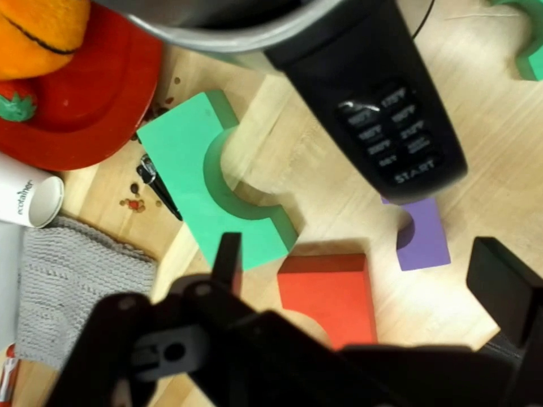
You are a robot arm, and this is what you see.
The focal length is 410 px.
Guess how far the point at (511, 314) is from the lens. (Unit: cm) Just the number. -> 13.0
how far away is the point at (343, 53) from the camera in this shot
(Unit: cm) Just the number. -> 13.0
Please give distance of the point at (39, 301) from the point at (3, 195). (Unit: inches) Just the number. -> 5.7
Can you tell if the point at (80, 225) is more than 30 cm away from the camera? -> yep
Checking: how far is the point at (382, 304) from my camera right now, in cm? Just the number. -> 38.7
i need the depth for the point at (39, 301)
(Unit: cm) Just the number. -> 48.2
